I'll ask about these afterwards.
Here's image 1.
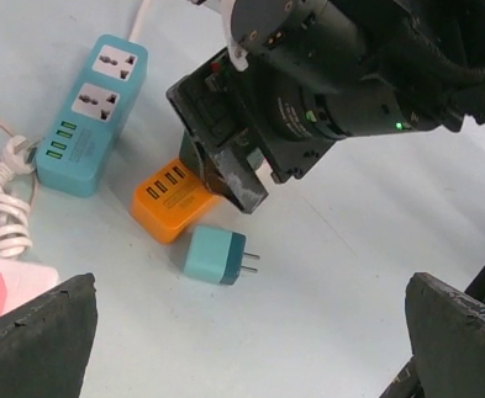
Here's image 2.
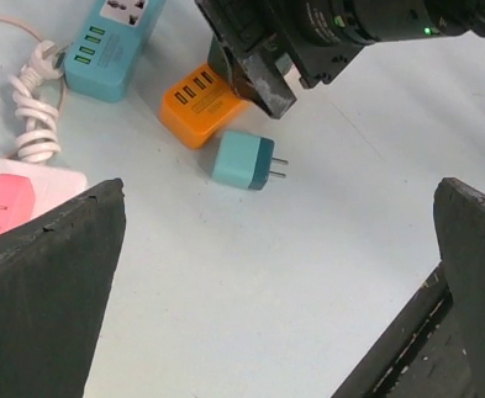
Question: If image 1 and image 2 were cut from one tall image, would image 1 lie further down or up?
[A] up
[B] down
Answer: A

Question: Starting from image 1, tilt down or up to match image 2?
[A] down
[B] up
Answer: A

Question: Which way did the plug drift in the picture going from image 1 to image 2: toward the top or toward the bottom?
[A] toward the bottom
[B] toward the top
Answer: B

